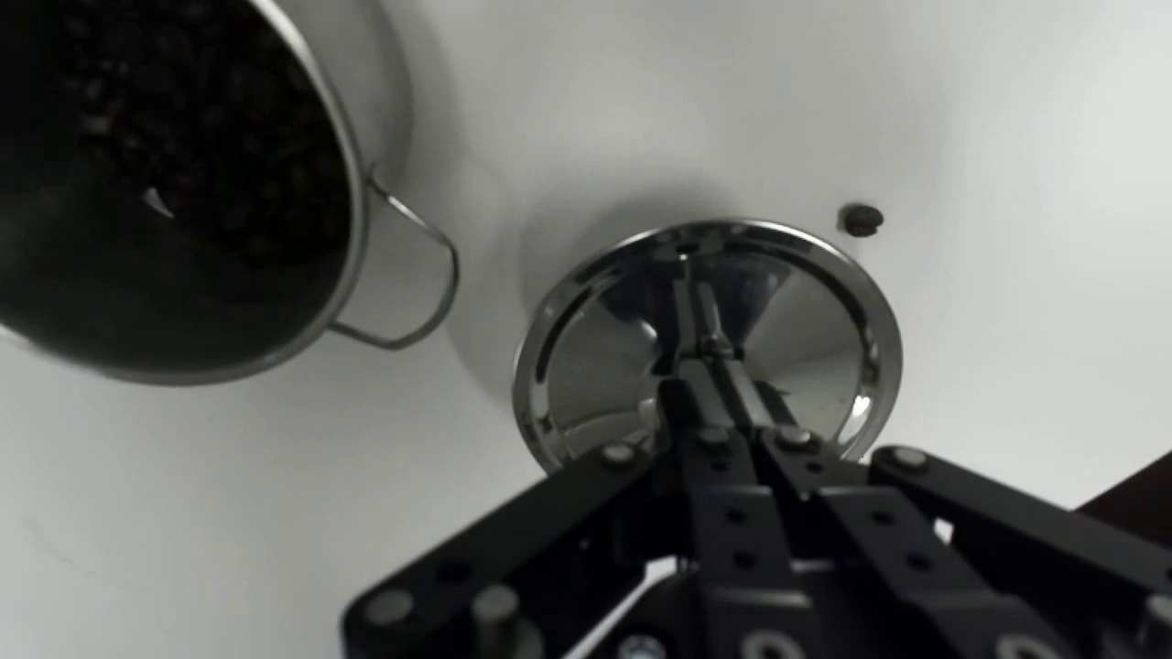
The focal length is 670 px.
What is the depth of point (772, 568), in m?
0.087
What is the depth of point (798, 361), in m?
0.184
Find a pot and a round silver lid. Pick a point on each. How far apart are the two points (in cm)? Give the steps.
Pot: pixel (132, 298), depth ~ 15.8 cm
Round silver lid: pixel (808, 317), depth ~ 18.1 cm
Gap across the image ~ 16.6 cm
Depth gap = 18.1 - 15.8 = 2.3 cm
Total distance = sqrt(gap across the image**2 + depth gap**2) = sqrt(16.6**2 + 2.3**2) = 16.8 cm
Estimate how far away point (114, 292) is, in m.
0.157
